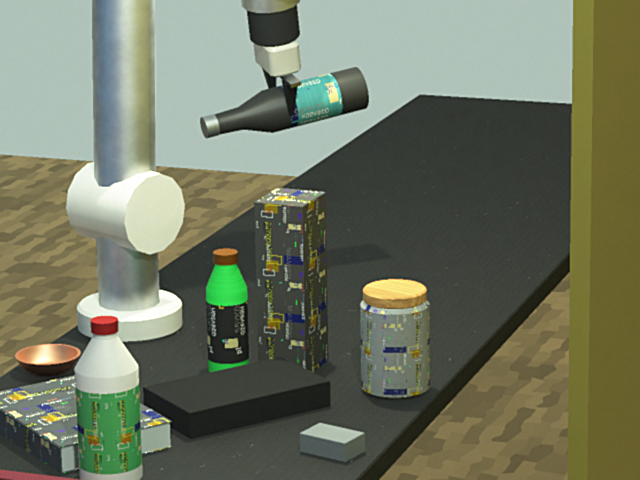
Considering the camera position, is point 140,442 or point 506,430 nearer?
point 140,442

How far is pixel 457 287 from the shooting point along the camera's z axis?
329.4 cm

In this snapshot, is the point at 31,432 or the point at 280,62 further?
the point at 280,62

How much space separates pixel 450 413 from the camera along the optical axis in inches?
217.21

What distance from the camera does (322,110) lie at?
3.274 metres

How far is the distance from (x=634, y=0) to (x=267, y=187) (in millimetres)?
5145

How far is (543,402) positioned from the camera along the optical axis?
5578mm

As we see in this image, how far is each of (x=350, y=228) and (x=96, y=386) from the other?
1073 millimetres

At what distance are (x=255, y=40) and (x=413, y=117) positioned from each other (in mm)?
1116

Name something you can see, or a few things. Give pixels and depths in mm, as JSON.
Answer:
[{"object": "bowl", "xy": [48, 359], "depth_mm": 3003}, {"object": "bottle", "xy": [108, 407], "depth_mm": 2579}]

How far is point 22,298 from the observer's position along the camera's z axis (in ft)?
21.128

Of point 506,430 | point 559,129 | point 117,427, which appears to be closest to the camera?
point 117,427

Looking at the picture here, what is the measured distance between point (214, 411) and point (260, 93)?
64.8 cm

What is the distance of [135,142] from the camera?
3042 mm

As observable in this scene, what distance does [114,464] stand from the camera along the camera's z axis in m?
2.597

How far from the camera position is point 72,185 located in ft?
10.165

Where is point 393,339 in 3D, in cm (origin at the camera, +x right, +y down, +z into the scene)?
(8.7, 11.7, 282.9)

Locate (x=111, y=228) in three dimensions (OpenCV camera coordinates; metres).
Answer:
(-0.265, -0.015, 3.052)
